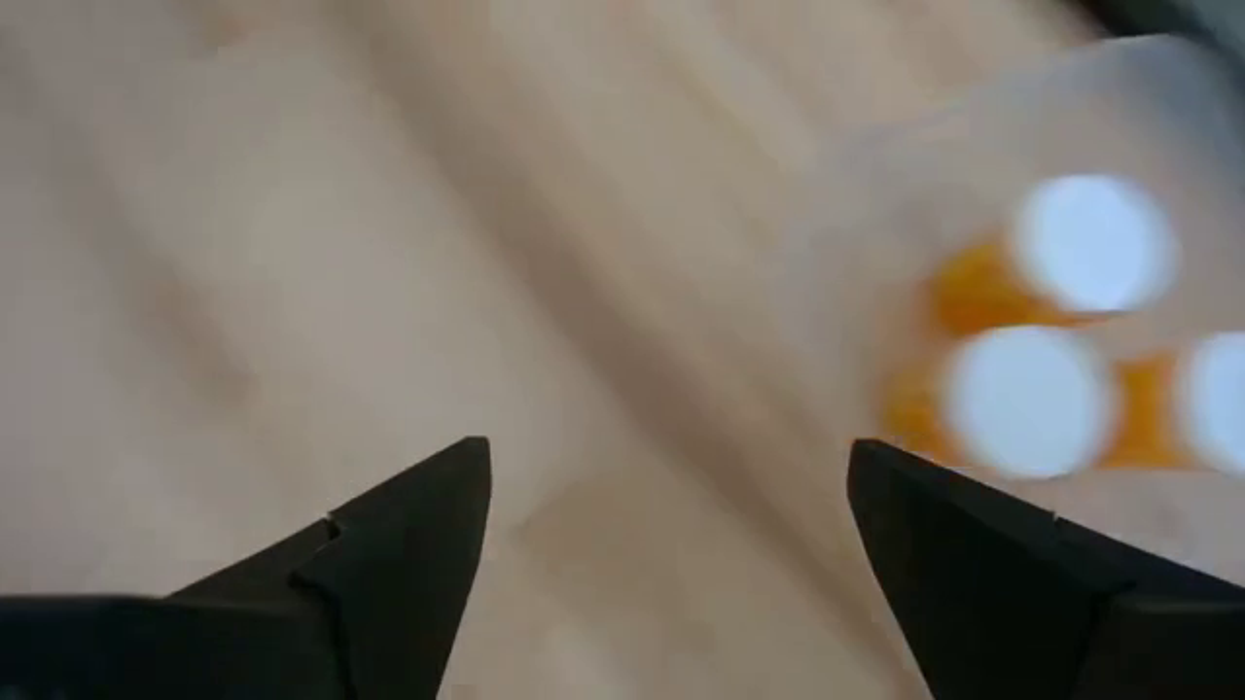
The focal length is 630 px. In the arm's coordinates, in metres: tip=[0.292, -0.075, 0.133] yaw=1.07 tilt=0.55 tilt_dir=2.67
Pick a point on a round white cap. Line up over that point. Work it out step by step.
Round white cap: at (1212, 362)
Where the gripper would land: (651, 472)
Error right in the image ≈ 0.167 m
Error up in the image ≈ 0.034 m
Image right, in the arm's axes = (cos(yaw), sin(yaw)) = (cos(1.07), sin(1.07)) = (0.480, 0.877)
Image up, in the arm's axes = (-sin(yaw), cos(yaw)) = (-0.877, 0.480)
Move = error right · image right + error up · image up = 0.167 · (0.480, 0.877) + 0.034 · (-0.877, 0.480) = (0.050, 0.163) m
New position = tip + move = (0.292, -0.075) + (0.050, 0.163) = (0.342, 0.088) m
Distance to move = √(0.050² + 0.163²) = 0.170 m
Already lined up (within 0.02 m)? 0.170 ≥ 0.02, so no
